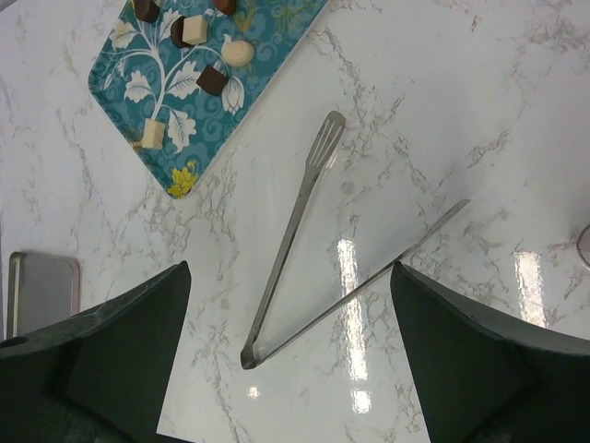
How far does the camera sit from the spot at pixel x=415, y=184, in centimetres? 31.9 centimetres
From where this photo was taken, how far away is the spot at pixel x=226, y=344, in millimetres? 412 millimetres
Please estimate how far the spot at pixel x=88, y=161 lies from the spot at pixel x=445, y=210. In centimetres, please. 50.0 centimetres
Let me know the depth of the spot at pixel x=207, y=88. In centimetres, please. 40.4 centimetres
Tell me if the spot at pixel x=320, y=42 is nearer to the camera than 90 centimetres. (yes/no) yes
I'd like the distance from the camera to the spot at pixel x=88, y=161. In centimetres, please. 53.6 centimetres
